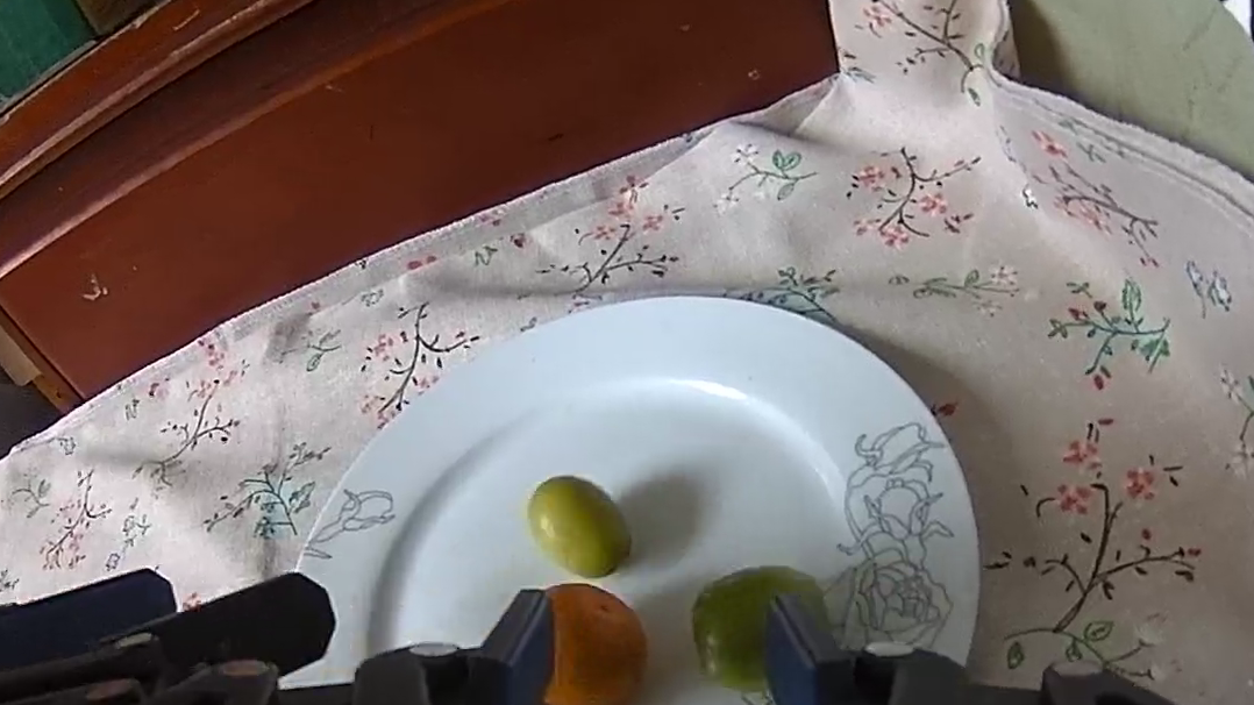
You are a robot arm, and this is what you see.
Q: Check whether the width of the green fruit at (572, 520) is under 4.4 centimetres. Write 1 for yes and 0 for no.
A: 1
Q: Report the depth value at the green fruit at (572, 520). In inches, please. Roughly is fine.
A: 9 inches
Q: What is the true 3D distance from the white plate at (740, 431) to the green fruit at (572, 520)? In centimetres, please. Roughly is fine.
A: 6 centimetres
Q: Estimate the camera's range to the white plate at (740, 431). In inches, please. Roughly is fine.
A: 10 inches
